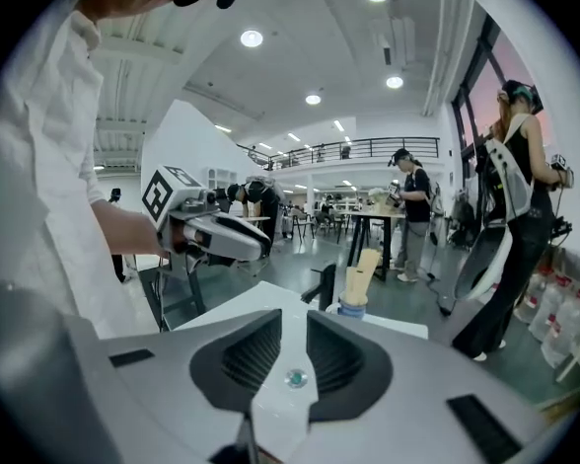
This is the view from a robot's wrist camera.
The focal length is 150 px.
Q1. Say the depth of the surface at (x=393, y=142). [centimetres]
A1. about 419.1 centimetres

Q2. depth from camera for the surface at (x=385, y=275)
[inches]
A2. about 57.6 inches

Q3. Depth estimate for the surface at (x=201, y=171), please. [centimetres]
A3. about 322.4 centimetres

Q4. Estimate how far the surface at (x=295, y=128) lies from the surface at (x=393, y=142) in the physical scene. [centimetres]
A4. about 378.0 centimetres

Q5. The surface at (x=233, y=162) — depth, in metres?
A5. about 4.111 metres

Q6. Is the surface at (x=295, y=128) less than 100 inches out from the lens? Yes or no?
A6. no

